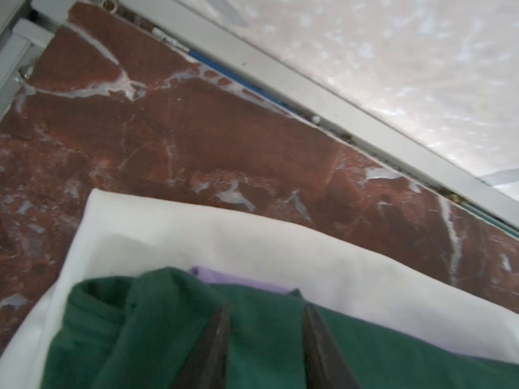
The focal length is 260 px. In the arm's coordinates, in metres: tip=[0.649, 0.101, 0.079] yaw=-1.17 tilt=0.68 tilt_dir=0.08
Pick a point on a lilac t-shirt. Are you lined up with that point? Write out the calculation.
Lilac t-shirt: pixel (237, 280)
Going straight down, the gripper lands at: (243, 293)
Error right in the picture ≈ -0.003 m
Error up in the picture ≈ 0.006 m
Picture right, in the arm's axes = (cos(yaw), sin(yaw)) = (cos(-1.17), sin(-1.17)) = (0.390, -0.921)
Picture up, in the arm's axes = (-sin(yaw), cos(yaw)) = (0.921, 0.390)
Move = error right · picture right + error up · picture up = -0.003 · (0.390, -0.921) + 0.006 · (0.921, 0.390) = (0.004, 0.005) m
Target = tip + move = (0.649, 0.101) + (0.004, 0.005) = (0.653, 0.106) m
Distance to move = √(0.004² + 0.005²) = 0.006 m
Lined up (within 0.02 m)? 0.006 < 0.02, so yes
